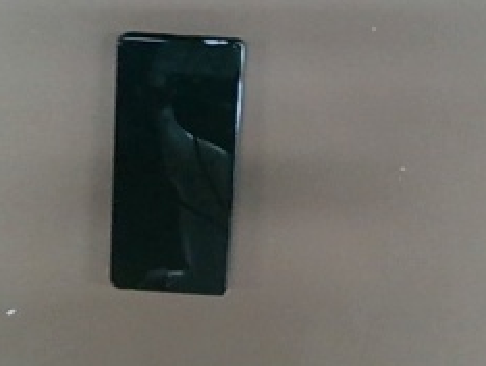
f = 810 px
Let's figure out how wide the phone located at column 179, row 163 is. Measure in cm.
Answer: roughly 7.1 cm
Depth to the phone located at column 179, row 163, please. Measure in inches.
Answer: roughly 18.4 in
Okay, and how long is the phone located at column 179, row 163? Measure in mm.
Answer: roughly 155 mm
